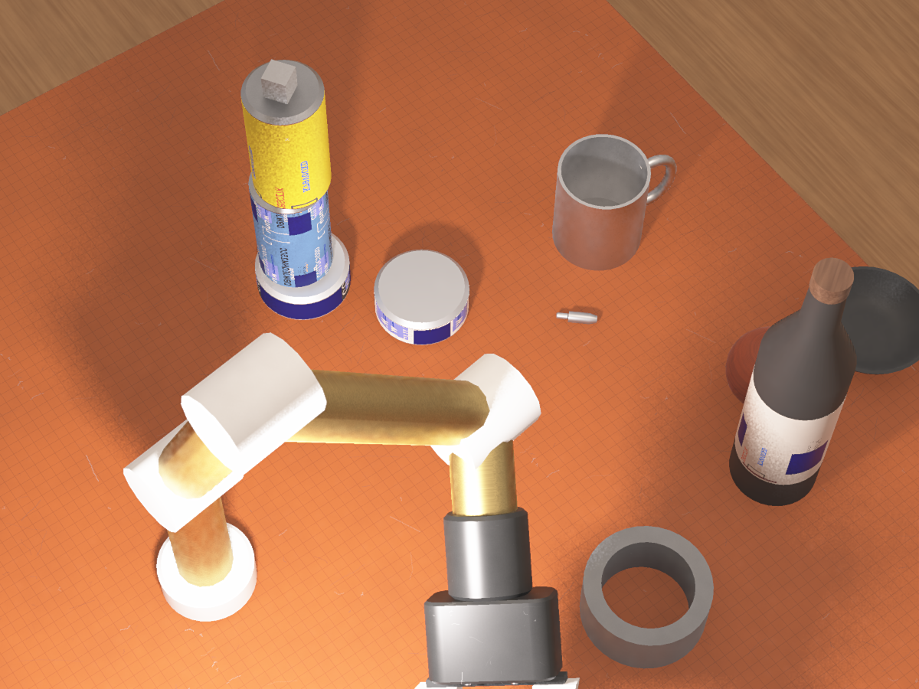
the can at pixel 288,139 z-depth = 1.53 m
the plug at pixel 578,317 depth value = 1.74 m
pixel 721,243 camera depth = 1.80 m
direct distance the plug at pixel 578,317–the can at pixel 288,139 = 0.35 m
the mug at pixel 604,184 z-depth = 1.80 m
